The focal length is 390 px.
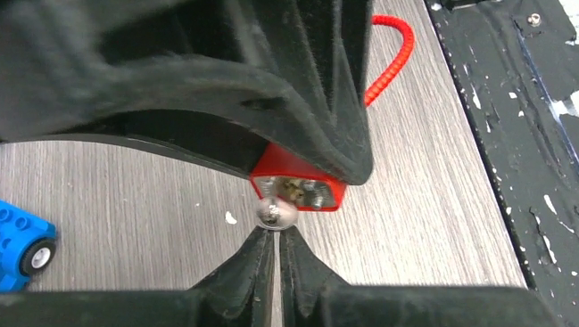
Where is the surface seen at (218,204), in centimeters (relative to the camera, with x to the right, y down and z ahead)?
(-5.3, 3.1, 28.5)

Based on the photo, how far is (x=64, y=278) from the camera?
0.269 m

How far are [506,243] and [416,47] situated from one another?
171 millimetres

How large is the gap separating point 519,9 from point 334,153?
1.033 feet

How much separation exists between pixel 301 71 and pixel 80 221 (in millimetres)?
255

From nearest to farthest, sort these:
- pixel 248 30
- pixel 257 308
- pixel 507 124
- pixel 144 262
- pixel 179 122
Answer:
1. pixel 248 30
2. pixel 257 308
3. pixel 179 122
4. pixel 144 262
5. pixel 507 124

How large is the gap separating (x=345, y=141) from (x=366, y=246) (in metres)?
0.166

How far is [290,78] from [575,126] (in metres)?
0.292

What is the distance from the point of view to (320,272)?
0.306 ft

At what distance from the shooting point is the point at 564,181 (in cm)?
28.0

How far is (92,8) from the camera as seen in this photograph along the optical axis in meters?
0.035

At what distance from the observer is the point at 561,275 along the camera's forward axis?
25.6 centimetres

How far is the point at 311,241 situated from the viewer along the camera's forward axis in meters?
0.272

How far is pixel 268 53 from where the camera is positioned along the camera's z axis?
0.069 metres

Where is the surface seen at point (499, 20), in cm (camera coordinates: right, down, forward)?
(17.7, -12.1, 33.3)

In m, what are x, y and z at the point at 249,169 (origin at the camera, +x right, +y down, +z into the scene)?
(-0.015, 0.002, 0.145)

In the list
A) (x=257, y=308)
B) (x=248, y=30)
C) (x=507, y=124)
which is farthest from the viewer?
(x=507, y=124)

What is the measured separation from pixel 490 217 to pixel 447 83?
0.112 metres

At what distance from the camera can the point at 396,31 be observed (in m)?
0.335

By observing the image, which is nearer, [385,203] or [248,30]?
[248,30]

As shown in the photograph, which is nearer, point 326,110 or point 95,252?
point 326,110

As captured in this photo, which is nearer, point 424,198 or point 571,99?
point 424,198

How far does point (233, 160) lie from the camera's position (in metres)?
0.138
